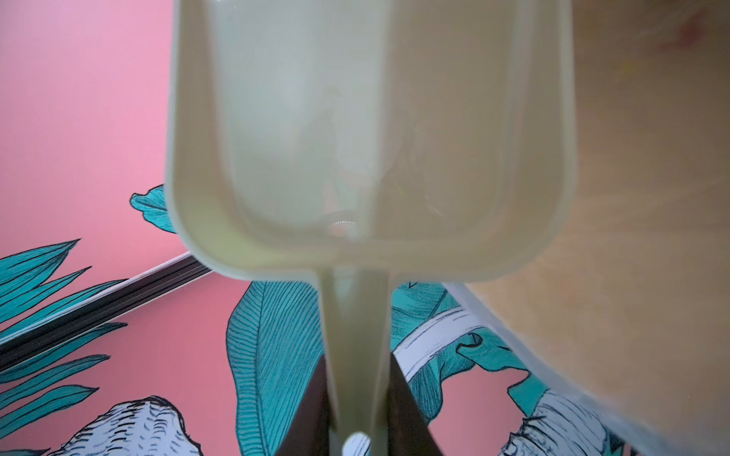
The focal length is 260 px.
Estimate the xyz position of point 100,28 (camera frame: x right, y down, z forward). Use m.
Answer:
(-0.233, -0.163, 0.231)

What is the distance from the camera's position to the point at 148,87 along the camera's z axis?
27.8cm

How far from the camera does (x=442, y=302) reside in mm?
420

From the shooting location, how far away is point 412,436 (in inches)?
2.40

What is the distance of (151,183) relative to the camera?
1.181 ft

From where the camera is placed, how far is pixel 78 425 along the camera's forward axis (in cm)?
38.0

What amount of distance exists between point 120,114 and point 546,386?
2.033 feet

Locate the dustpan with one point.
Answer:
(367, 137)

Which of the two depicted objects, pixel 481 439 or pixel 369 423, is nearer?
pixel 369 423

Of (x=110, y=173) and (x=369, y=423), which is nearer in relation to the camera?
(x=369, y=423)

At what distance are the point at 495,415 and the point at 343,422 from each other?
381 mm

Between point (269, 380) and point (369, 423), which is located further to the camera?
point (269, 380)

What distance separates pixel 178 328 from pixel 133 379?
0.280 ft

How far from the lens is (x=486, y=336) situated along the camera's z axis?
1.275 feet

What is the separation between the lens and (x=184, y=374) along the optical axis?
403mm

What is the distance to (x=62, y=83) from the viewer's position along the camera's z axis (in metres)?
0.246

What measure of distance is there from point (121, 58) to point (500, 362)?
1.868ft

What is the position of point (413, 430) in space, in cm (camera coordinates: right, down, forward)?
(1.4, 4.8, 6.3)
